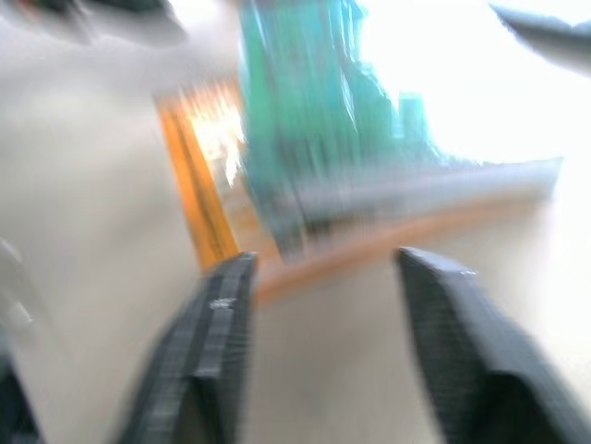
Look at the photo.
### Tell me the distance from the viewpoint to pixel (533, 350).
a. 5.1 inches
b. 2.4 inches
b.

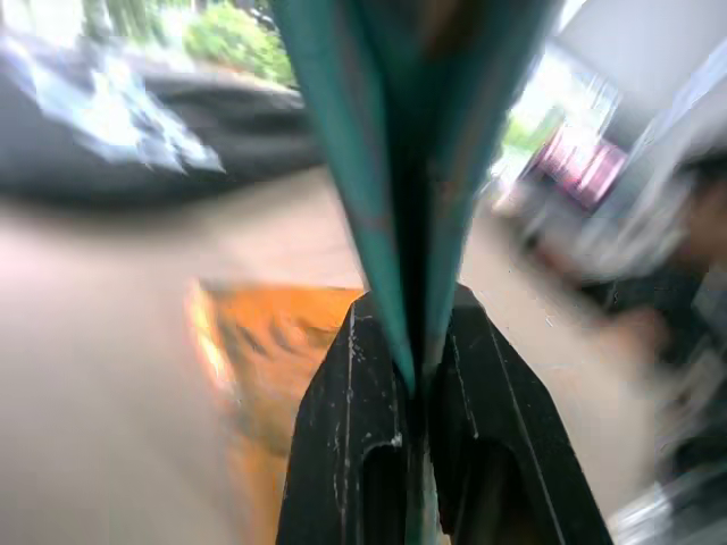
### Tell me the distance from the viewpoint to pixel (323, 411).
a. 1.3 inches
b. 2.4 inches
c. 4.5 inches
b.

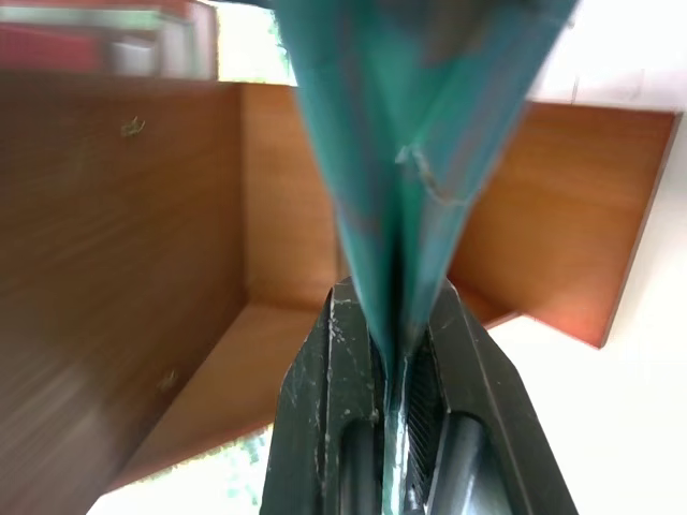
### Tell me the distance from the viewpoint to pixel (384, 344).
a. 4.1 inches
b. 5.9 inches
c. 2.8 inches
c.

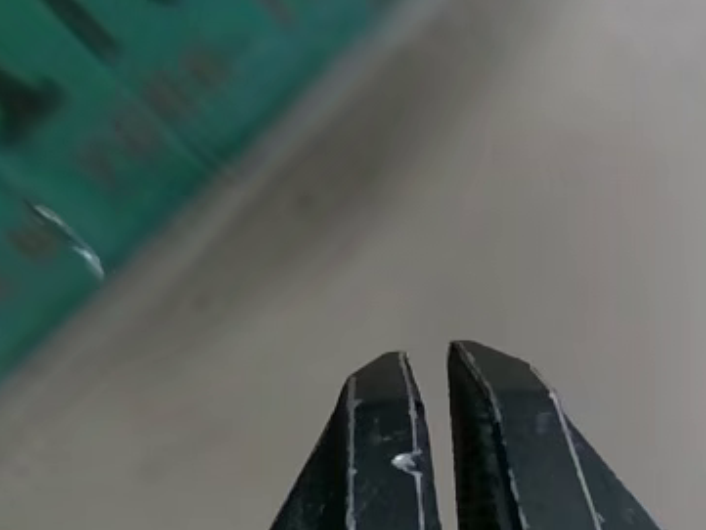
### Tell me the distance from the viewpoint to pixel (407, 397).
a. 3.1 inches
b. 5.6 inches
a.

